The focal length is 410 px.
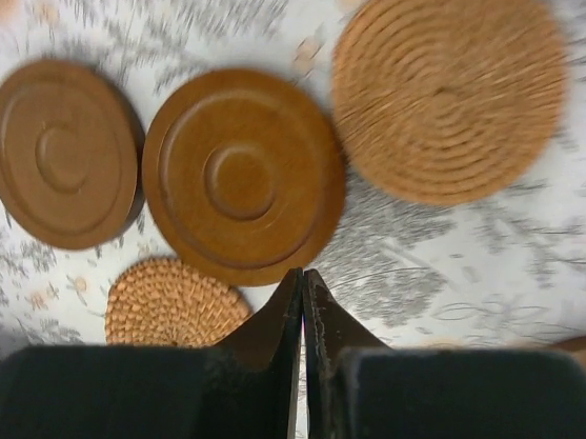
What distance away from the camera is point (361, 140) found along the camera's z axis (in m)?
0.19

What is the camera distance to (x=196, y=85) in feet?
0.67

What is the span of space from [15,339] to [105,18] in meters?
0.23

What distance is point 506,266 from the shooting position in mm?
186

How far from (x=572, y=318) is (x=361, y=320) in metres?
0.10

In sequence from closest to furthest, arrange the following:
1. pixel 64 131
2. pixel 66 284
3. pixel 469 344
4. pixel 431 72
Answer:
pixel 431 72
pixel 469 344
pixel 64 131
pixel 66 284

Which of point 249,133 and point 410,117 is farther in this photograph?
point 249,133

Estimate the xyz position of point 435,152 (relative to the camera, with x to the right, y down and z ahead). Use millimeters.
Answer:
(63, -30, 181)

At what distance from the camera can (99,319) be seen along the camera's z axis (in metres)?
0.27

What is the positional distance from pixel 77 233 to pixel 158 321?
7.2cm

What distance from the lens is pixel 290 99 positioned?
0.19 metres

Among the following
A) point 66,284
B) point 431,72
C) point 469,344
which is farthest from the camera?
point 66,284

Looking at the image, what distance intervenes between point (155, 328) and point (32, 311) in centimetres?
10.4

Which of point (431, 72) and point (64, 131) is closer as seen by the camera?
point (431, 72)

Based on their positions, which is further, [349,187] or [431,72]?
[349,187]

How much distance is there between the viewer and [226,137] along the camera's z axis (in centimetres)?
20.7

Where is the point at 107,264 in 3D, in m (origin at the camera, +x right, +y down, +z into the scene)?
(-0.115, 0.028, 0.258)

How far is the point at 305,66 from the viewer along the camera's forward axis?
19.7 centimetres

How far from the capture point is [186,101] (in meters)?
0.21

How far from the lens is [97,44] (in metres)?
0.23

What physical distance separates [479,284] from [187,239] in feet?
0.49

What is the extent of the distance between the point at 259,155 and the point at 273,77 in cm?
3.7

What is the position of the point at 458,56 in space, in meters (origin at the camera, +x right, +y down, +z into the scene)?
(0.070, -0.069, 0.171)
